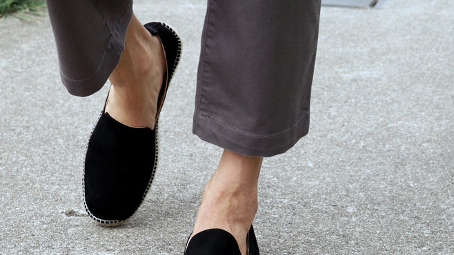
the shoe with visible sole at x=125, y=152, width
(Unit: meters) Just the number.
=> 0.09
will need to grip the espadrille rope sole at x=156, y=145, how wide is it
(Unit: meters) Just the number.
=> 0.09
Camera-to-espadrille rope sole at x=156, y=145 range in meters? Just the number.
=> 1.47
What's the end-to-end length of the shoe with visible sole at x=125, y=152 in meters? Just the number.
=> 0.27
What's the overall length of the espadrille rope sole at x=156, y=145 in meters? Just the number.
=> 0.27
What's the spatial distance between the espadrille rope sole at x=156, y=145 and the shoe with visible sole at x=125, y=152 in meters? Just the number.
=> 0.06
